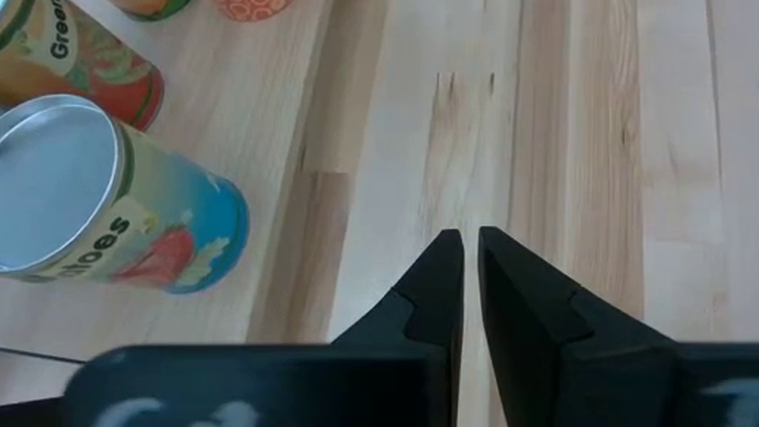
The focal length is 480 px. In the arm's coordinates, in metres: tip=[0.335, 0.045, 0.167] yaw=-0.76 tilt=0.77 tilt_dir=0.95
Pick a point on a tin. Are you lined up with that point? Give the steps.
Tin: pixel (80, 204)
Spot straight below the gripper: (485, 323)
Error right in the picture: about -0.144 m
Error up in the picture: about 0.031 m
Picture right, in the arm's axes = (cos(yaw), sin(yaw)) = (cos(-0.76), sin(-0.76)) = (0.725, -0.689)
Picture up, in the arm's axes = (-sin(yaw), cos(yaw)) = (0.689, 0.725)
Move = error right * picture right + error up * picture up = -0.144 * (0.725, -0.689) + 0.031 * (0.689, 0.725) = (-0.083, 0.122) m
Goal = tip + move = (0.335, 0.045) + (-0.083, 0.122) = (0.252, 0.167) m
Length of the move = sqrt((-0.083)^2 + 0.122^2) = 0.148 m
Lined up (within 0.02 m)? 0.148 >= 0.02, so no
